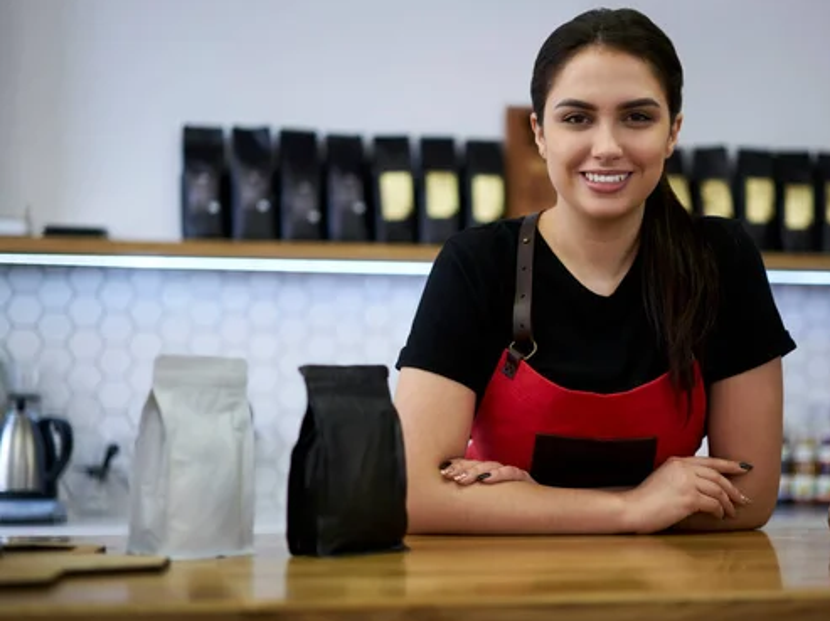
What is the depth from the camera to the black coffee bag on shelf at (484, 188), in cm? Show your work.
Edge pixels: (483, 140), (485, 223)
Real span parallel to the image plane ≈ 19.5 cm
Span in pixels = √((485 - 483)² + (223 - 140)²) = 83 px
Focal length ≈ 1370 px
Depth = focal length × real span / span in pixels = 1370 × 19.5 / 83 = 321.9 cm
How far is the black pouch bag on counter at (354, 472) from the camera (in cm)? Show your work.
Edge pixels: (347, 365), (346, 554)
Real span parallel to the image plane ≈ 15.4 cm
Span in pixels = √((347 - 346)² + (554 - 365)²) = 189 px
Depth = focal length × real span / span in pixels = 1370 × 15.4 / 189 = 111.6 cm
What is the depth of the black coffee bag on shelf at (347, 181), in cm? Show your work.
Edge pixels: (342, 135), (349, 241)
Real span parallel to the image plane ≈ 24.4 cm
Span in pixels = √((349 - 342)² + (241 - 135)²) = 106 px
Depth = focal length × real span / span in pixels = 1370 × 24.4 / 106 = 315.4 cm
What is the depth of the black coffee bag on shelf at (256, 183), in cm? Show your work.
Edge pixels: (252, 127), (255, 239)
Real span parallel to the image plane ≈ 25.1 cm
Span in pixels = √((255 - 252)² + (239 - 127)²) = 112 px
Depth = focal length × real span / span in pixels = 1370 × 25.1 / 112 = 307.0 cm
